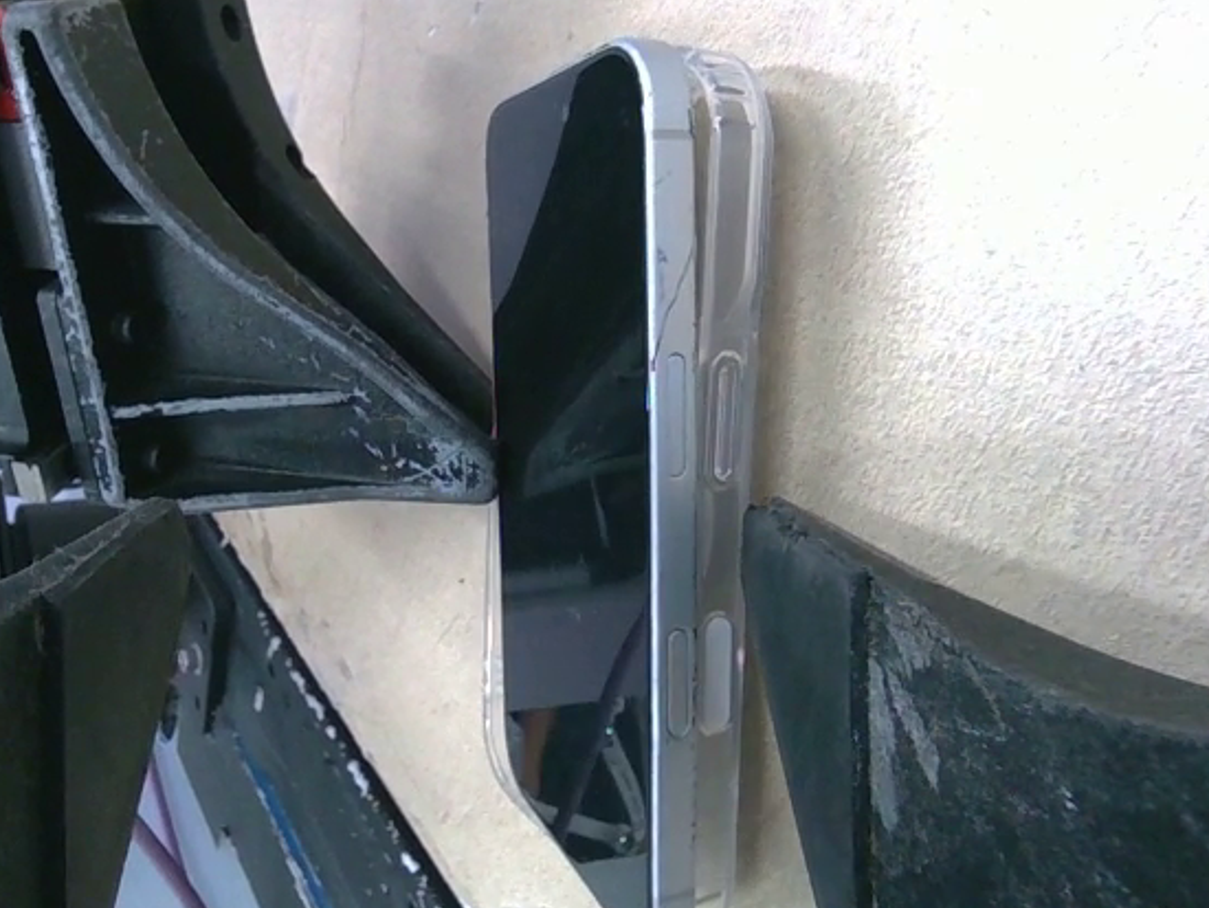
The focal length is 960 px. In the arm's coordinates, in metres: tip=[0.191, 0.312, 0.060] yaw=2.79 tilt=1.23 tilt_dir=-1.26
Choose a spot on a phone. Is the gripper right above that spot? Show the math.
Phone: at (631, 141)
Where the gripper would land: (596, 505)
Gap right in the image ≈ 0.021 m
Gap up in the image ≈ 0.056 m
Image right, in the arm's axes = (cos(yaw), sin(yaw)) = (cos(2.79), sin(2.79)) = (-0.939, 0.344)
Image up, in the arm's axes = (-sin(yaw), cos(yaw)) = (-0.344, -0.939)
Move = gap right × image right + gap up × image up = 0.021 × (-0.939, 0.344) + 0.056 × (-0.344, -0.939) = (-0.039, -0.045) m
New position = tip + move = (0.191, 0.312) + (-0.039, -0.045) = (0.152, 0.267) m
Distance to move = √((-0.039)² + (-0.045)²) = 0.060 m
Lined up (within 0.02 m)? 0.060 ≥ 0.02, so no
